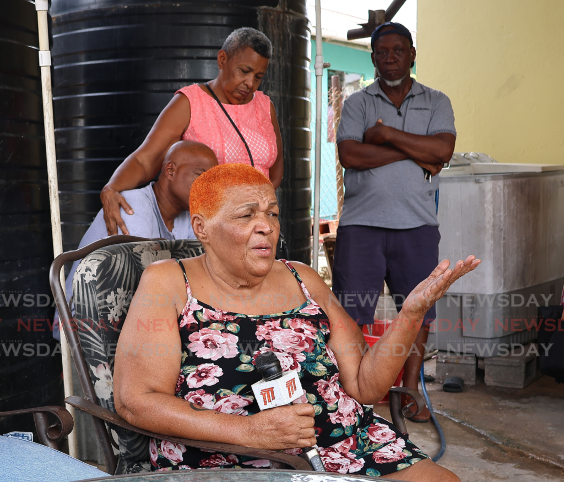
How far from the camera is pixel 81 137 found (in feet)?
11.2

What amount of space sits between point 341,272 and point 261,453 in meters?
2.06

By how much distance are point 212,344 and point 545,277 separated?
338cm

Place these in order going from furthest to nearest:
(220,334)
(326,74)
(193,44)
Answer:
(326,74)
(193,44)
(220,334)

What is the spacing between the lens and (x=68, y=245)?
3.50m

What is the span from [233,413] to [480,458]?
186 cm

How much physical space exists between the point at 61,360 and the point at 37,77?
1.23 m

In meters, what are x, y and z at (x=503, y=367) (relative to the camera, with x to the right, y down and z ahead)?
(1.51, 0.86, 4.08)

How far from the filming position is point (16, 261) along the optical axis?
237 centimetres

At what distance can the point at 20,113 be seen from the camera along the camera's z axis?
7.63 feet

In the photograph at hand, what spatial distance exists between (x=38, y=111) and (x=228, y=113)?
32.1 inches

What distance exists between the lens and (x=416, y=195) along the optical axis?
10.7ft

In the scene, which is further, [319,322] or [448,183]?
[448,183]

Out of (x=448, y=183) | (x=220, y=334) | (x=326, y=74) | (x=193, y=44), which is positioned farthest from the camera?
(x=326, y=74)

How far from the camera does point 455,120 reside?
5.44 meters

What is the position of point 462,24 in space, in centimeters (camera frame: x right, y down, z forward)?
(160, -192, 531)

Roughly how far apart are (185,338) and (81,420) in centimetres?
132

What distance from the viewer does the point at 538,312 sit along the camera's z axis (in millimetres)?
3617

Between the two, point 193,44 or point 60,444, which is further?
point 193,44

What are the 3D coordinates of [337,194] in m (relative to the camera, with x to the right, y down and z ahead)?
(0.58, -0.48, 6.25)

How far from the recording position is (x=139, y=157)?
260cm

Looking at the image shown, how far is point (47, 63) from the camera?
2.33 m

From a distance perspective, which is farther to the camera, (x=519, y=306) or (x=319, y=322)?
(x=519, y=306)
